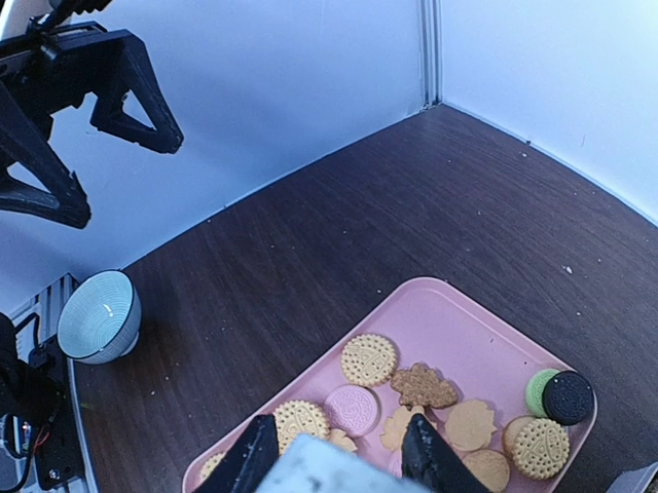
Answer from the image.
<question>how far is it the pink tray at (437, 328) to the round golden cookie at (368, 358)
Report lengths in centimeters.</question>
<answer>~7.0 centimeters.</answer>
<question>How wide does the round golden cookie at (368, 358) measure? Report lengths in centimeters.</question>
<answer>~4.6 centimeters.</answer>
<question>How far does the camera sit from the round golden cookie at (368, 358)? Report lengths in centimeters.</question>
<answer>~28.2 centimeters.</answer>
